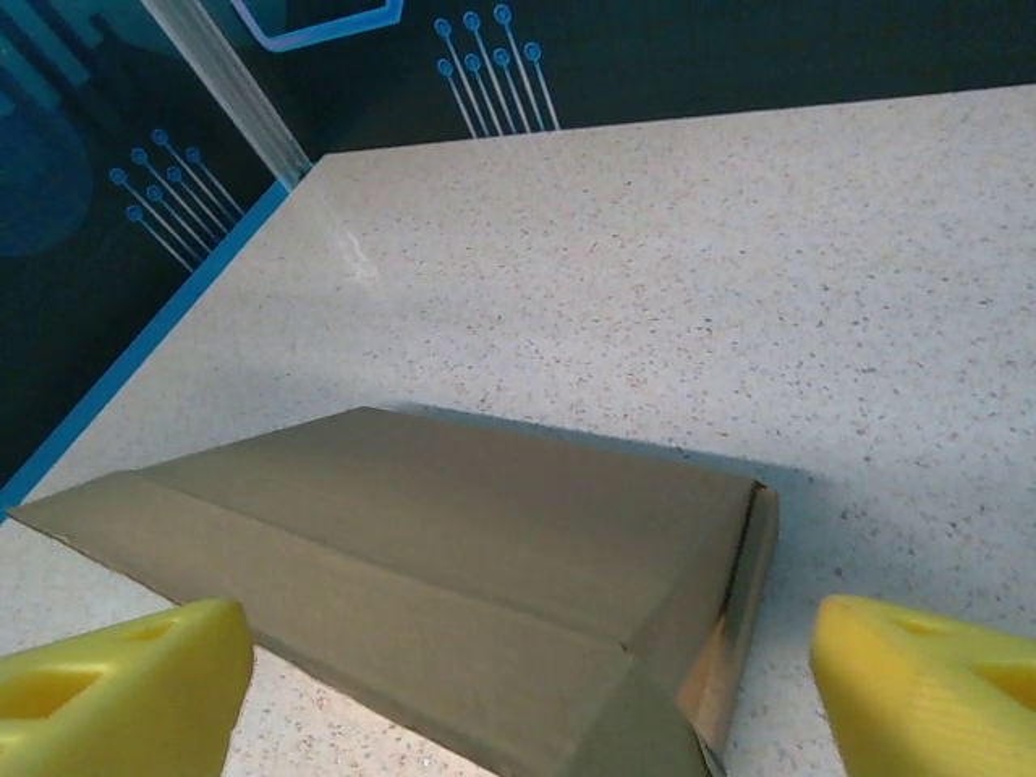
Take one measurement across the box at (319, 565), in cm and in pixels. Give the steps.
Real span: about 32.7 cm
Edges: (19, 508), (747, 648)
Apparent span = sqrt((747 - 19)^2 + (648 - 508)^2) = 741 px
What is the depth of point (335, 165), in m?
0.82
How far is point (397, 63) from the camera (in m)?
0.69
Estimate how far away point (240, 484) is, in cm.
29.2
